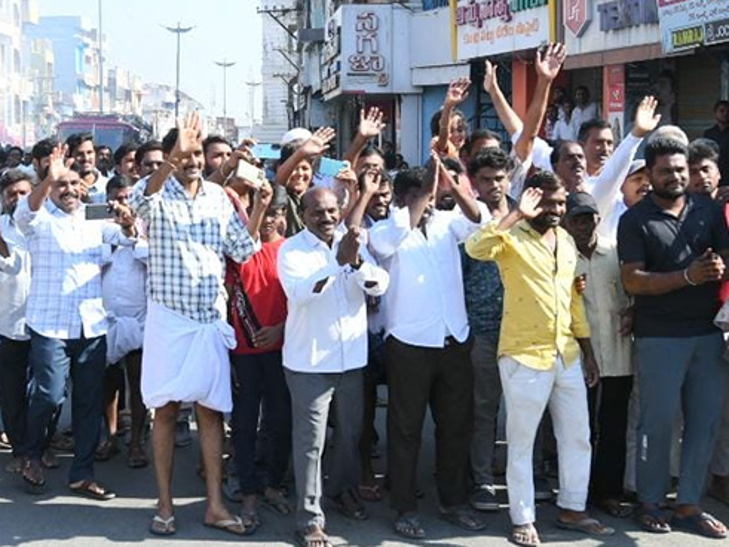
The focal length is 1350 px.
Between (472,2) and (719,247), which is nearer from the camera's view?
(719,247)

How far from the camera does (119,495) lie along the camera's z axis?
6.75 metres

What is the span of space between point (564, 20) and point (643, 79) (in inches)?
69.8

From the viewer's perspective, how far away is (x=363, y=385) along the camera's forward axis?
6.35 m

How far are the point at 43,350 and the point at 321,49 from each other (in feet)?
131

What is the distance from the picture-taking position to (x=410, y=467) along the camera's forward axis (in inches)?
241

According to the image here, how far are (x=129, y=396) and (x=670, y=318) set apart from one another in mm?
3283

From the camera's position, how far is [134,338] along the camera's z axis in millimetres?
7344

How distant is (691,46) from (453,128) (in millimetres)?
8758

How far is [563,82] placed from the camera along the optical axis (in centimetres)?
2262

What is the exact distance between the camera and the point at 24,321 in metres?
6.87

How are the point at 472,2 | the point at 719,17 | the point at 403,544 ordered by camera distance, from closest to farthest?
1. the point at 403,544
2. the point at 719,17
3. the point at 472,2

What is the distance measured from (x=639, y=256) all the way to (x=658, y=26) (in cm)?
1213

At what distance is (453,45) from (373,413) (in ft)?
62.9

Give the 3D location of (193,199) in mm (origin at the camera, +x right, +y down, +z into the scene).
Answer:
(-781, -336, 6149)

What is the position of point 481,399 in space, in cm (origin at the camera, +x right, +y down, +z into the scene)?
(55, 59, 632)

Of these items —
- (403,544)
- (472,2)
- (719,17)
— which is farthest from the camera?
(472,2)

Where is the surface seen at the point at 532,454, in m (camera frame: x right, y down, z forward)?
(0.73, 0.79, 5.90)

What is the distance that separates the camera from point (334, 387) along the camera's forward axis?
6055 millimetres

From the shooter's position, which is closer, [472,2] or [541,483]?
[541,483]

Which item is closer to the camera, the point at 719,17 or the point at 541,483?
the point at 541,483

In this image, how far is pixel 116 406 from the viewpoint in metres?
7.93

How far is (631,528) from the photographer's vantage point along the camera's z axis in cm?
608
